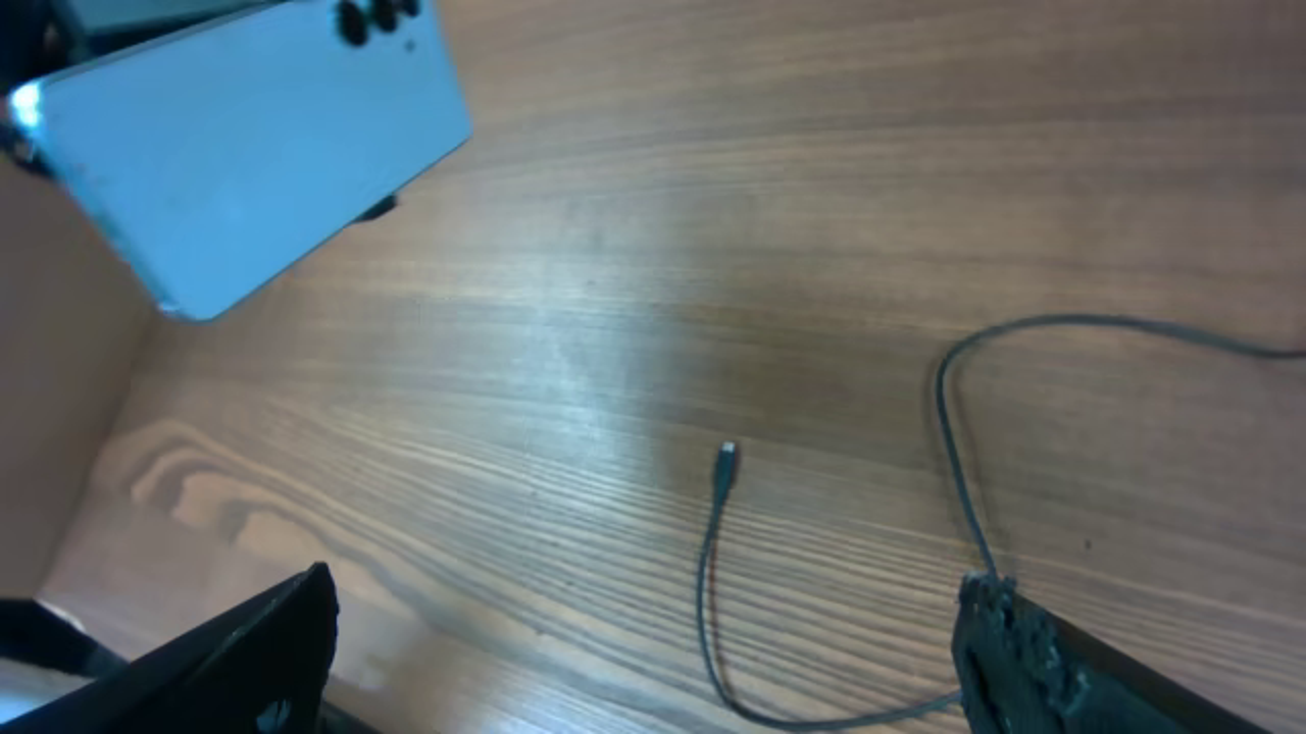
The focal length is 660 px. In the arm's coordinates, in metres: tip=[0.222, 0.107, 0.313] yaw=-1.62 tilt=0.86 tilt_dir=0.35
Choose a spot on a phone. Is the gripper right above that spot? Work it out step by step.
Phone: pixel (229, 135)
Where the gripper would land: (887, 605)
Gap right in the picture ≈ -0.137 m
Gap up in the picture ≈ 0.129 m
Picture right, in the arm's axes = (cos(yaw), sin(yaw)) = (cos(-1.62), sin(-1.62)) = (-0.049, -0.999)
Picture up, in the arm's axes = (-sin(yaw), cos(yaw)) = (0.999, -0.049)
Move = gap right * picture right + gap up * picture up = -0.137 * (-0.049, -0.999) + 0.129 * (0.999, -0.049) = (0.136, 0.131) m
Goal = tip + move = (0.222, 0.107) + (0.136, 0.131) = (0.358, 0.238) m
Distance to move = sqrt(0.136^2 + 0.131^2) = 0.189 m
Lined up (within 0.02 m)? 0.189 >= 0.02, so no
